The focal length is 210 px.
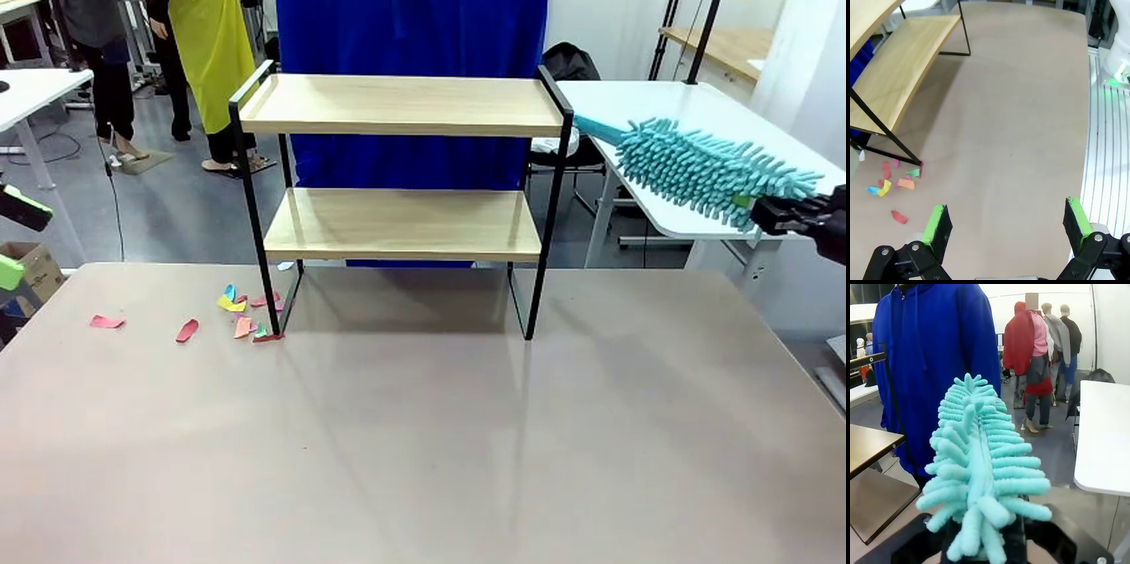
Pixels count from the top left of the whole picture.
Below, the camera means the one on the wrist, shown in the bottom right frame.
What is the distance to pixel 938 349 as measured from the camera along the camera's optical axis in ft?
1.72

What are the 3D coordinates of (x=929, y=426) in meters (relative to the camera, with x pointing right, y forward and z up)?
(-0.179, 0.608, -0.008)

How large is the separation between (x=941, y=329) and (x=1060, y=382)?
3.03 metres

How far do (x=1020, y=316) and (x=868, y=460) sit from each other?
2125mm

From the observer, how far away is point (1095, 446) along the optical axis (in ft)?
2.07

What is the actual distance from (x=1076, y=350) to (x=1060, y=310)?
0.70m

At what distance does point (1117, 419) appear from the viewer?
805 mm

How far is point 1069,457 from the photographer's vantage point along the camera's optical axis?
79.16 inches

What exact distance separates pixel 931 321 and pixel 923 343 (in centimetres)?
6.4

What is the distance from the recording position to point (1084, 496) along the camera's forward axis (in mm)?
1467

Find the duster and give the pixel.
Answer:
[979,470]

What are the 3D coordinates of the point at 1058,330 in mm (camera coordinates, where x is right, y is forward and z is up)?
(1010, 2741, 1350)

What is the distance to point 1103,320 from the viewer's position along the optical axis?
2.74 metres

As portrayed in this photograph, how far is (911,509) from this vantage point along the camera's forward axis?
0.44 m

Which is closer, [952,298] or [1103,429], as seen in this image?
[952,298]

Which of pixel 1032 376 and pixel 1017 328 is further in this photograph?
pixel 1032 376

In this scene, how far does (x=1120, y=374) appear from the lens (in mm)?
2882

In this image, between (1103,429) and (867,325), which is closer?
(1103,429)
